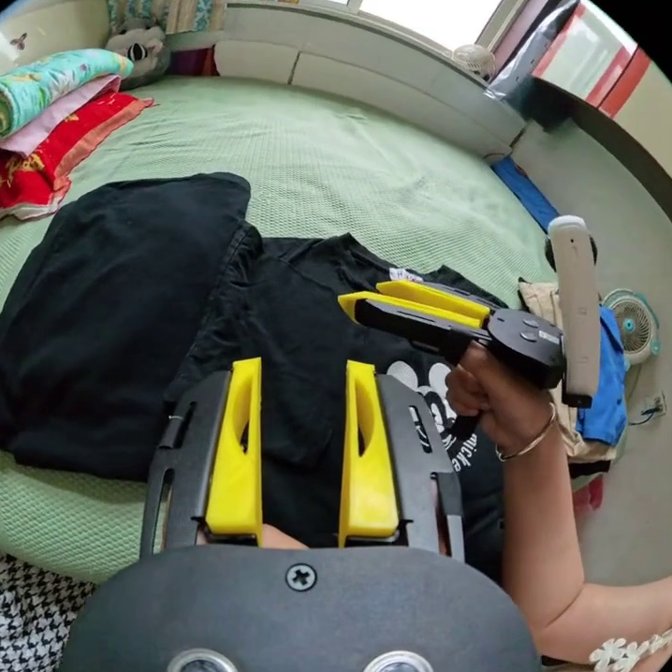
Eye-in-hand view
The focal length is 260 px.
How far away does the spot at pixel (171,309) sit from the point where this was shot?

about 28.8 cm

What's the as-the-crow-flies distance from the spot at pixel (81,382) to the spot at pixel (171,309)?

about 14.2 cm

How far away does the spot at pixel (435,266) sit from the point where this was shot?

about 58.7 cm

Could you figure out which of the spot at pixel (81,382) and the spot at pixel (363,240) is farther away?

the spot at pixel (363,240)

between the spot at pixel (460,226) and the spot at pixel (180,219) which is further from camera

the spot at pixel (460,226)

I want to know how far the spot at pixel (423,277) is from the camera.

about 54.0 cm

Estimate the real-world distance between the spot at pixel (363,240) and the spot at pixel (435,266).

about 18.3 cm

